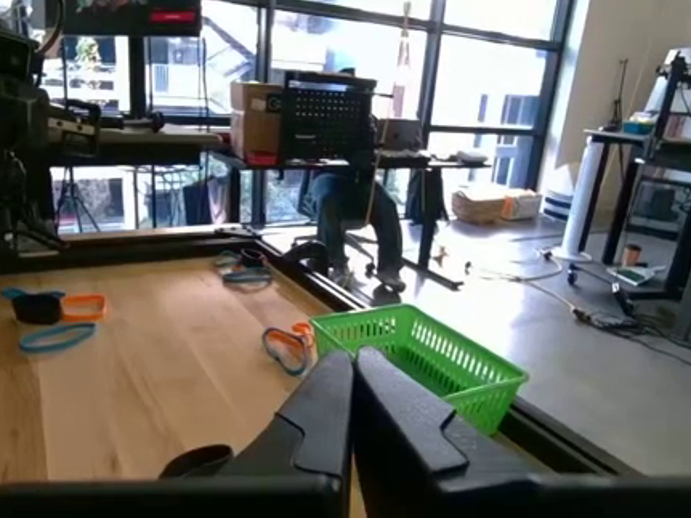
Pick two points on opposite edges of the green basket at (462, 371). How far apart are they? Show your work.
Actual span ~ 16.5 cm
Edge pixels: (330, 314), (512, 398)
Span in pixels = sqrt((512 - 330)**2 + (398 - 314)**2) = 200 px
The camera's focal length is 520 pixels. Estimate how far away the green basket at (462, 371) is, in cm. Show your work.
Depth = focal length * actual span / span in pixels = 520 * 16.5 / 200 = 42.9 cm
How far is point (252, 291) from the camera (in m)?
0.668
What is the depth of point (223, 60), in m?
3.615
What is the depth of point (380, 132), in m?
2.797
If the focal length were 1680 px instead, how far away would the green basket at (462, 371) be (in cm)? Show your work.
Depth = focal length * actual span / span in pixels = 1680 * 16.5 / 200 = 138.6 cm
